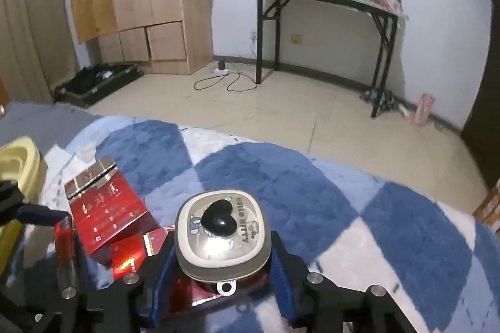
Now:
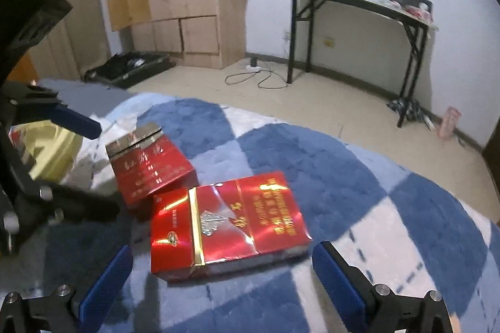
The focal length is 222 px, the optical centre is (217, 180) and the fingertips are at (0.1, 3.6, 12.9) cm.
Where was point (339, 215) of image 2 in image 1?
[305, 246]
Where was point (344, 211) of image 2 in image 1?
[311, 241]
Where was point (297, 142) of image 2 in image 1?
[258, 165]
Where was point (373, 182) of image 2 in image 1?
[343, 203]
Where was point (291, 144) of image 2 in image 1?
[251, 169]
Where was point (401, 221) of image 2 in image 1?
[375, 242]
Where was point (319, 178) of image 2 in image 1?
[283, 206]
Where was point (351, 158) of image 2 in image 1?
[318, 178]
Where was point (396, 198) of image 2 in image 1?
[369, 217]
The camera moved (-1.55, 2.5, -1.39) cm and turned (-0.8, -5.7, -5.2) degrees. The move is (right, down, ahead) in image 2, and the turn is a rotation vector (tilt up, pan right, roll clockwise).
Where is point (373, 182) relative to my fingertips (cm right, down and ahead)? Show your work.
In image 1: (343, 203)
Lens distortion: too large to triangulate
Depth ≈ 16.3 cm
Right of the camera ≈ 13.9 cm
Down from the camera ≈ 0.1 cm
Offset = (right, down, depth) − fingertips = (13.9, 0.1, 16.3) − (0.1, 3.6, 12.9) = (13.8, -3.5, 3.4) cm
Is that point where the fingertips would close? no
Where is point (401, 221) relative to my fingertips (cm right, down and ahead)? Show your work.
In image 1: (375, 242)
Lens distortion: too large to triangulate
Depth ≈ 13.5 cm
Right of the camera ≈ 15.4 cm
Down from the camera ≈ 3.4 cm
Offset = (right, down, depth) − fingertips = (15.4, 3.4, 13.5) − (0.1, 3.6, 12.9) = (15.3, -0.2, 0.6) cm
Is that point where the fingertips would close? no
